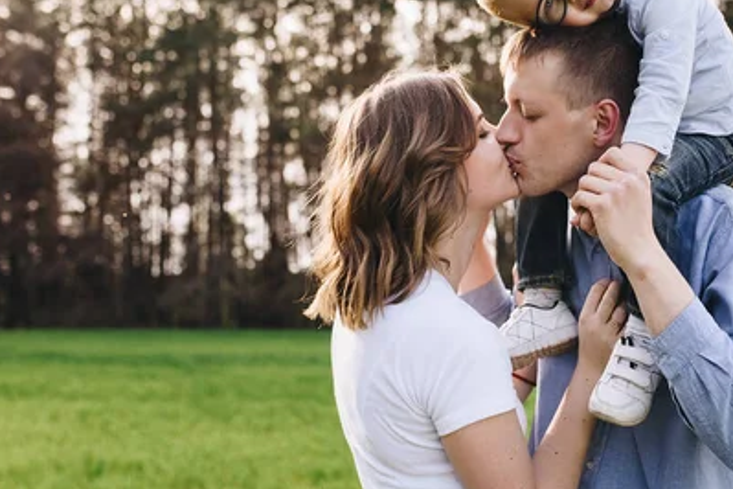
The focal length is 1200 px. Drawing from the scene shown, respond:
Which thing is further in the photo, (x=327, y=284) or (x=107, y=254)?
(x=107, y=254)

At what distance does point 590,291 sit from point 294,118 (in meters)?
40.1

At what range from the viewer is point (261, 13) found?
1695 inches

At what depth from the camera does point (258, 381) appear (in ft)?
60.1

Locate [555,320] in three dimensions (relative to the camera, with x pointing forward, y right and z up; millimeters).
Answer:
(2841, 449, -181)

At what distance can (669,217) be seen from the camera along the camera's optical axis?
2.59 meters

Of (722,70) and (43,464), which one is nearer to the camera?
(722,70)

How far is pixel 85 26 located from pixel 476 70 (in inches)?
747

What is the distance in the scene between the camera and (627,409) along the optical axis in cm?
236

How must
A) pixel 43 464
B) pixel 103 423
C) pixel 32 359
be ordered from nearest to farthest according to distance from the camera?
pixel 43 464, pixel 103 423, pixel 32 359

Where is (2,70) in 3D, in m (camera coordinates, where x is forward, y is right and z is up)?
(49.67, -14.90, 7.12)

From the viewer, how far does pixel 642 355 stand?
2.41 metres

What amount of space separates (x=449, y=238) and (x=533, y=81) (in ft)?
1.33

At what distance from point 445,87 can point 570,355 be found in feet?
2.26

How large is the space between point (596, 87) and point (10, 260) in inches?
1925

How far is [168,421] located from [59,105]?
38.5 m

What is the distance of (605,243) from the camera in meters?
2.26

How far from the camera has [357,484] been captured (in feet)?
31.7

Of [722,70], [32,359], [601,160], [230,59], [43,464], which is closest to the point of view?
[601,160]

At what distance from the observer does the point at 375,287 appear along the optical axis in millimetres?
2522

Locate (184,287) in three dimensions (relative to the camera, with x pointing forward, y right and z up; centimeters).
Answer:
(4595, -689, -163)

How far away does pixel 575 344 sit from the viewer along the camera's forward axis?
2.78 m

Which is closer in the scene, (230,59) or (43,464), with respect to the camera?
(43,464)
